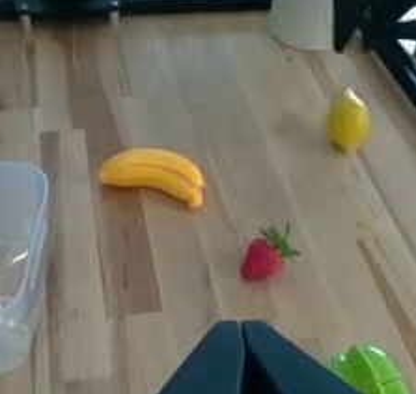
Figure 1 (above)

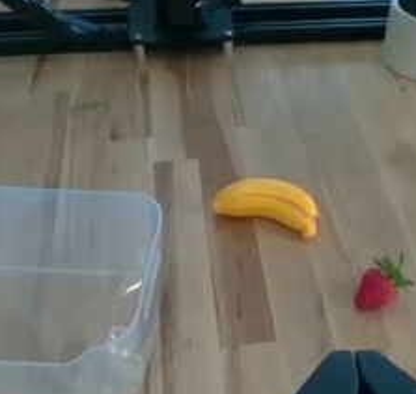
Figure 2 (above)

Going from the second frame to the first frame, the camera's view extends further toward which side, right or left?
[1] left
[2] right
[2]
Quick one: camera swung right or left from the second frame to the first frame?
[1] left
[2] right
[2]
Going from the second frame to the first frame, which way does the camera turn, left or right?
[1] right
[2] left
[1]
